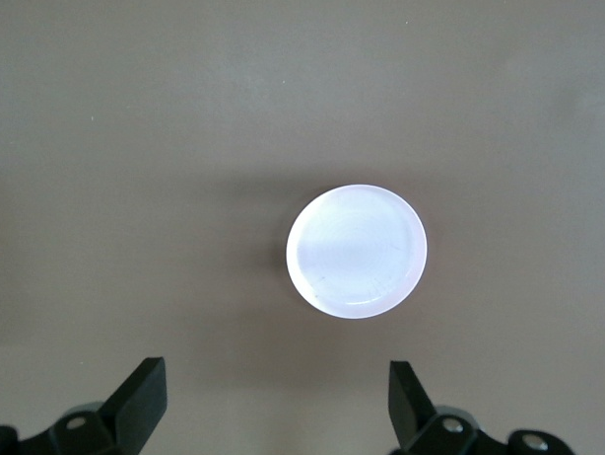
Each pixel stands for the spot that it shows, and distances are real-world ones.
Q: how far between point x=130, y=100 and point x=506, y=280
A: approx 0.555 metres
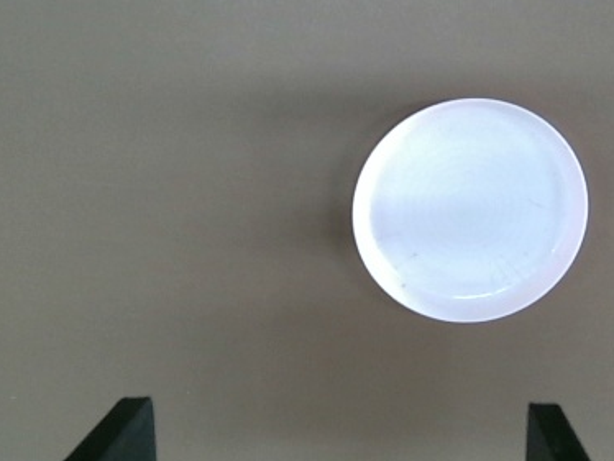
Q: how far between point x=586, y=248 and point x=173, y=425
A: approx 0.397 metres
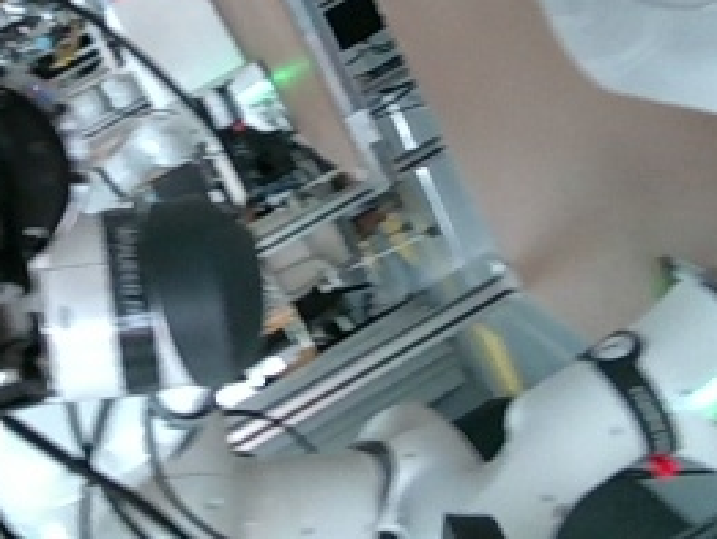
Q: how far between point x=72, y=146 and point x=584, y=91
A: approx 0.796 metres
